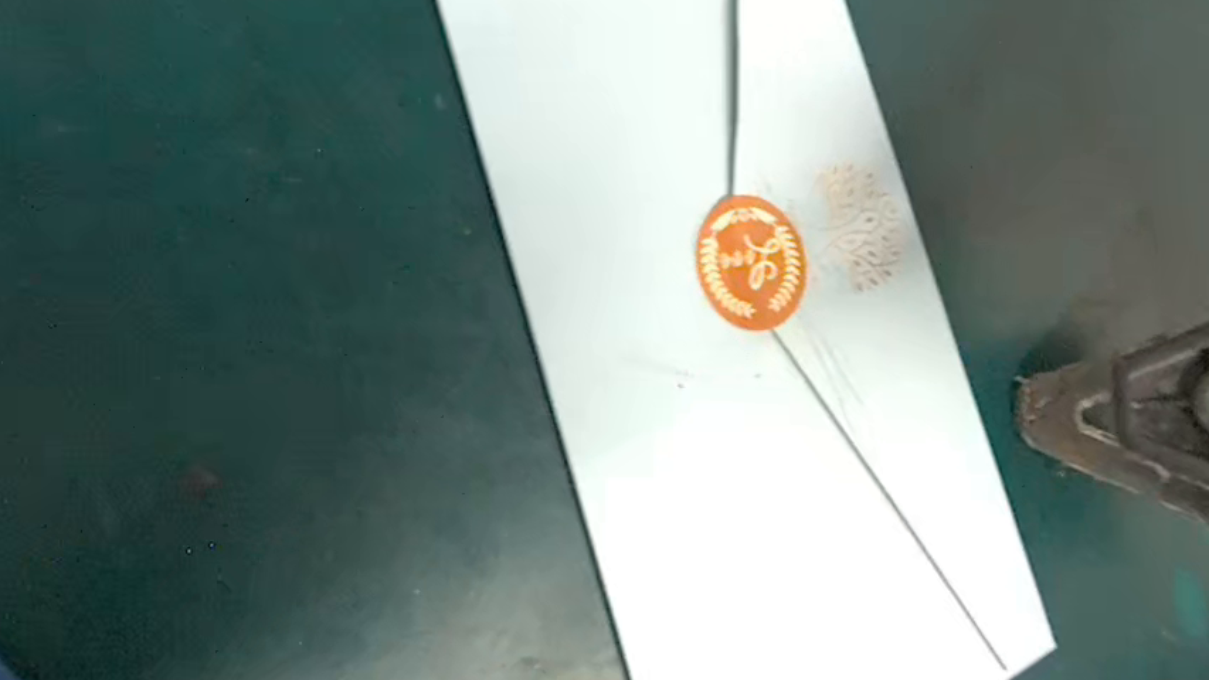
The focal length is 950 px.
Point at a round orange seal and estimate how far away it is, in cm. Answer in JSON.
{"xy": [750, 242], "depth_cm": 22.3}
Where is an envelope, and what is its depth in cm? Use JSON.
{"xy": [768, 425], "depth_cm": 21.5}
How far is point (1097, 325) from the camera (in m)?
0.277
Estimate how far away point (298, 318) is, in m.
0.171
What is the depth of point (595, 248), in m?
0.203
